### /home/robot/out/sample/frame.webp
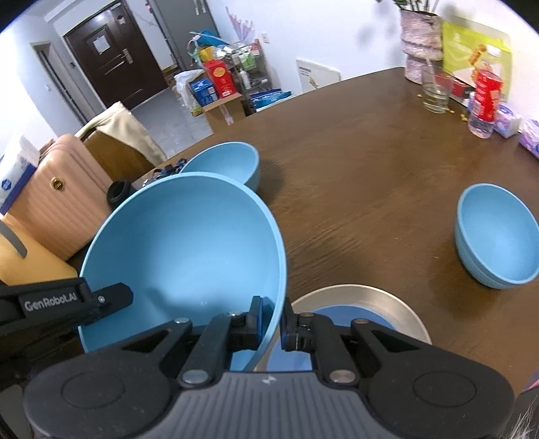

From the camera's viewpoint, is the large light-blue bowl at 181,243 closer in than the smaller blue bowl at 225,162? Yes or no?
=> yes
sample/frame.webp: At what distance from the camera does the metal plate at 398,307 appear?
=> 25.8 cm
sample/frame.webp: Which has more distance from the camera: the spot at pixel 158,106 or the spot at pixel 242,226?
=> the spot at pixel 158,106
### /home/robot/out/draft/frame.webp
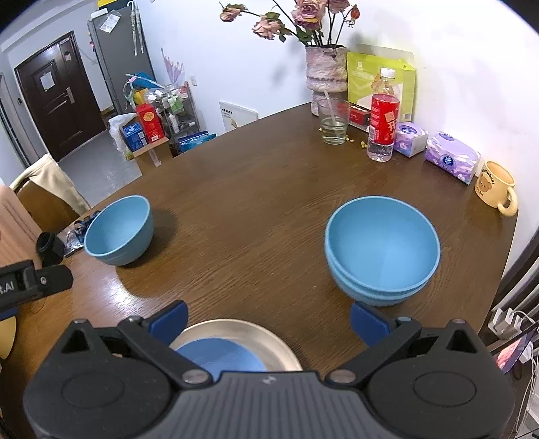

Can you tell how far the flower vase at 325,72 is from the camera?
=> 60.3 cm
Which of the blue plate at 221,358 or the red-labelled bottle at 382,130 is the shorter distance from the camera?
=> the blue plate
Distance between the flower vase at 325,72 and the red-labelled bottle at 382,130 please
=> 29.2 cm
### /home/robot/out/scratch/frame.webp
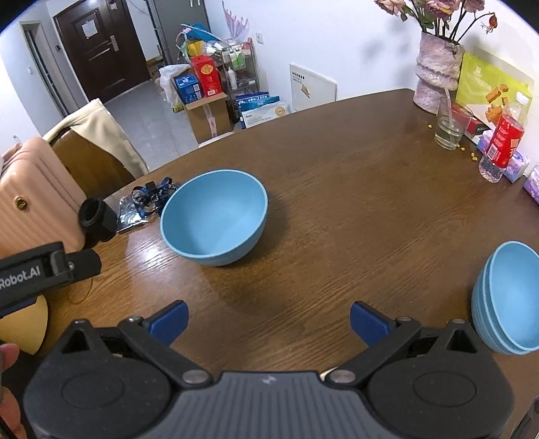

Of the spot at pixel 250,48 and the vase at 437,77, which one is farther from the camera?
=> the spot at pixel 250,48
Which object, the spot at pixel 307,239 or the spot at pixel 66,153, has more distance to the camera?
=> the spot at pixel 66,153
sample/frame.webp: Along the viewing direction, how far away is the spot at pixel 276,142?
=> 51.9 cm
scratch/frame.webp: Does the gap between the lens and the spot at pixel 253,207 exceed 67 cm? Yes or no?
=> no
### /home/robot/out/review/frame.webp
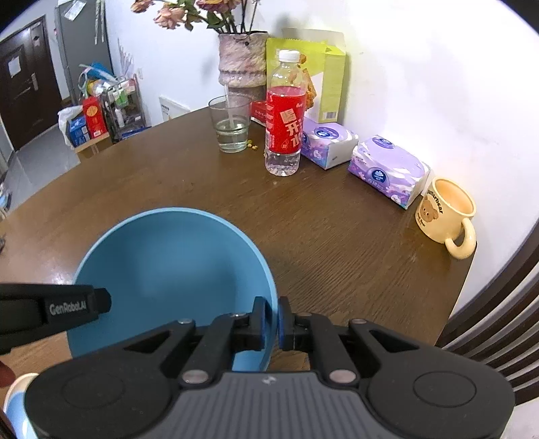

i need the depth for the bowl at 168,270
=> 19.0 cm
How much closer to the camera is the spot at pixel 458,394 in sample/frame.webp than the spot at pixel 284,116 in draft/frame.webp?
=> 73.5 cm
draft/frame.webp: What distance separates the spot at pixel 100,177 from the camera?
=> 233.7 cm
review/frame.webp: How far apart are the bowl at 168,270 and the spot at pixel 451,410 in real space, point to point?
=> 19.8 cm
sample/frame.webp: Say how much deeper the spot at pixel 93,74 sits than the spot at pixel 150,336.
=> 272.5 cm
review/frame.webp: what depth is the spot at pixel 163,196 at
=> 41.9 cm
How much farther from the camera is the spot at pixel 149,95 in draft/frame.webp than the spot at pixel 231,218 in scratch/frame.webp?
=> 125.9 cm
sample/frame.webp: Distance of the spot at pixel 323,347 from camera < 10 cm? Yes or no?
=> yes
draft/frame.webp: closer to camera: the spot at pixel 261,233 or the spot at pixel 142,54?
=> the spot at pixel 261,233
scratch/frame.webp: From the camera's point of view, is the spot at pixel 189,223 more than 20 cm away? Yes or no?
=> yes
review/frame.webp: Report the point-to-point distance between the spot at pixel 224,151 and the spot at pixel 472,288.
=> 65.4 cm
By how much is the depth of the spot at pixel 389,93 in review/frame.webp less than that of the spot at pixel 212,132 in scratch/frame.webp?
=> 144.6 cm
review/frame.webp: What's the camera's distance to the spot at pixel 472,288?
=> 44.1 cm
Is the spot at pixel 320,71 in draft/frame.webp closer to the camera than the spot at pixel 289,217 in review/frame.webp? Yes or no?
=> no
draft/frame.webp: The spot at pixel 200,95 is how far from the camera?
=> 164.4 cm
